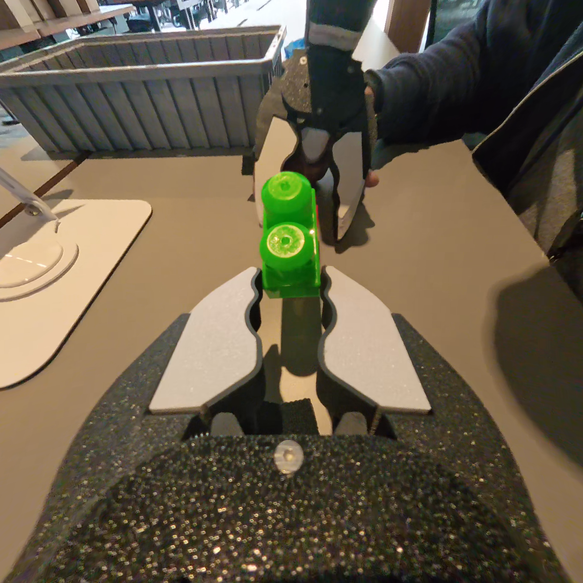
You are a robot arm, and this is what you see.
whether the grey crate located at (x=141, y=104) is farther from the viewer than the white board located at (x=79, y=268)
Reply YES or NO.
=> YES.
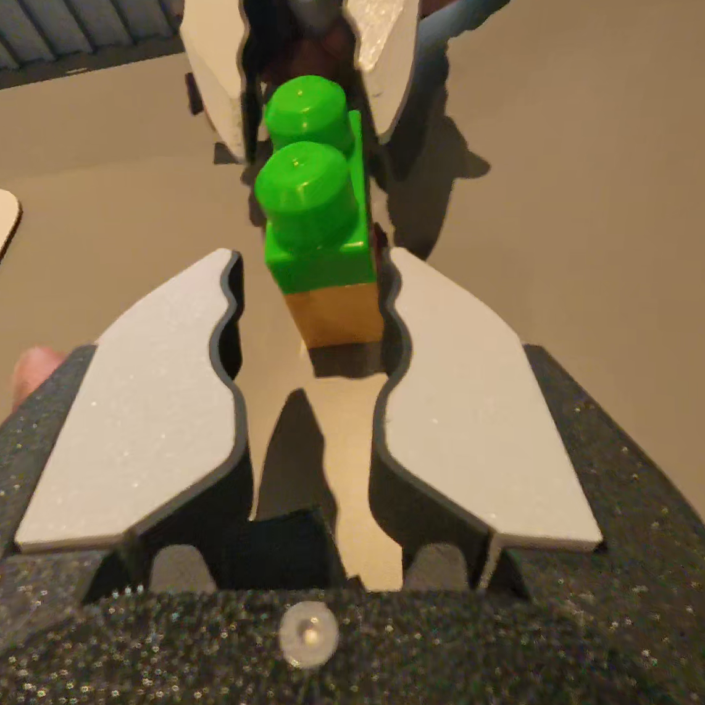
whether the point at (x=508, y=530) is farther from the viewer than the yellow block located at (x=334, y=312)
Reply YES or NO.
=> NO.
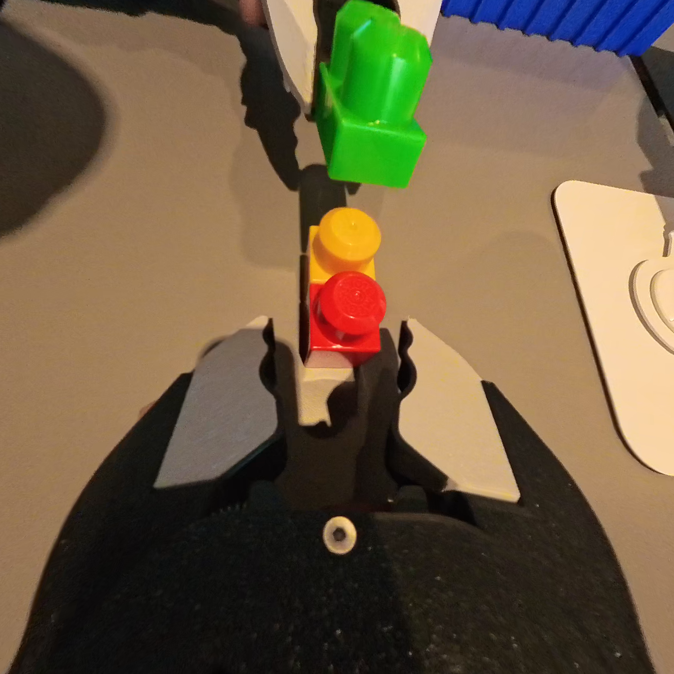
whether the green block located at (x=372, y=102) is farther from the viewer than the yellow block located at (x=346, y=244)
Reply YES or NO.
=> NO.
